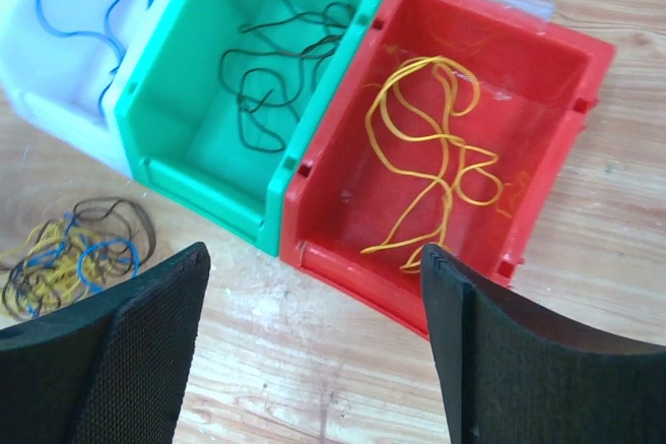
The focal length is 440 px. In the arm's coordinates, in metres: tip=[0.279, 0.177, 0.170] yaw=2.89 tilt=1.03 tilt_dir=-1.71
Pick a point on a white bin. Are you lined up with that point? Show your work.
White bin: pixel (54, 73)
Going straight down, the gripper lands at: (362, 258)
Offset right in the picture ~ -0.241 m
Offset up in the picture ~ 0.142 m
Picture right, in the arm's axes = (cos(yaw), sin(yaw)) = (cos(2.89), sin(2.89)) = (-0.969, 0.249)
Picture up, in the arm's axes = (-sin(yaw), cos(yaw)) = (-0.249, -0.969)
Move = offset right * picture right + offset up * picture up = -0.241 * (-0.969, 0.249) + 0.142 * (-0.249, -0.969) = (0.198, -0.198) m
New position = tip + move = (0.279, 0.177) + (0.198, -0.198) = (0.477, -0.021) m
Distance to move = sqrt(0.198**2 + (-0.198)**2) = 0.280 m
Lined up (within 0.02 m)? 0.280 >= 0.02, so no
